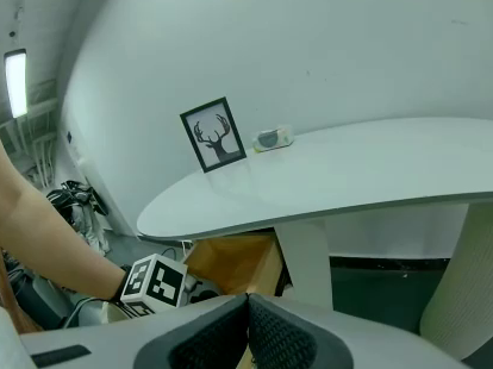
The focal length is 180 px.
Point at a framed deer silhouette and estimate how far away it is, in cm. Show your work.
Pixel: (213, 135)
Edge pixels: (192, 144), (235, 126)
Size in pixels = √((235 - 192)² + (144 - 126)²) = 47 px
Actual size ≈ 14.8 cm
Distance from the camera = focal length · actual size / size in pixels = 180 · 14.8 / 47 = 56.7 cm
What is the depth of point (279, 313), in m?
0.082
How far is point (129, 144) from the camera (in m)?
1.264
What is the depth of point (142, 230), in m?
0.332
